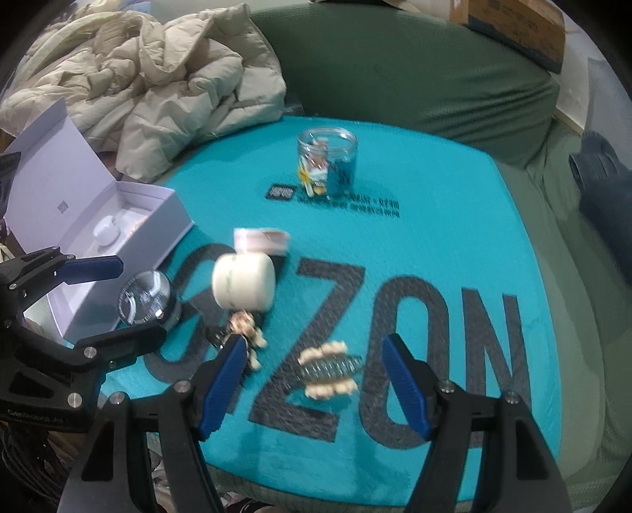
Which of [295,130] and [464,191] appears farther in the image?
[295,130]

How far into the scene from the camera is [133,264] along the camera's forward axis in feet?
0.719

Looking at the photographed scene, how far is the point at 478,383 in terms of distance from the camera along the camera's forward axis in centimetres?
17.4

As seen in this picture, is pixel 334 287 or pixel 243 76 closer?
pixel 334 287

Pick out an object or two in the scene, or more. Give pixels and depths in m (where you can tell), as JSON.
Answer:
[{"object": "small black card", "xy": [281, 192], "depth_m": 0.328}, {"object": "beige jacket", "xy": [158, 79]}, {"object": "green sofa", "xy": [395, 71], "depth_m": 0.383}]

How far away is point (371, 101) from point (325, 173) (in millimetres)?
351

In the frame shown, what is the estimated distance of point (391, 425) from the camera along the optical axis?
0.164 metres

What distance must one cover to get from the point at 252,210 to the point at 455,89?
1.756 ft

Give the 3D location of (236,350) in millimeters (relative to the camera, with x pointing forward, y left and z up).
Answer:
(102, 35, -35)

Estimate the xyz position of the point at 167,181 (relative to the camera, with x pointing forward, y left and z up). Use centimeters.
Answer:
(37.4, 27.5, 17.1)

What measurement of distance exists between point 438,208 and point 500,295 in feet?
0.486

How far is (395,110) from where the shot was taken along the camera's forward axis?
46.2 cm

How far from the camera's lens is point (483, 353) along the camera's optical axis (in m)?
0.191

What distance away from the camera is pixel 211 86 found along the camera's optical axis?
340mm

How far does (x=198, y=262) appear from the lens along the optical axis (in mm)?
264

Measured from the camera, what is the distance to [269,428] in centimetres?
16.5

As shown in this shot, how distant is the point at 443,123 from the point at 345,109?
24.5 cm

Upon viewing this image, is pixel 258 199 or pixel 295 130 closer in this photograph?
pixel 258 199
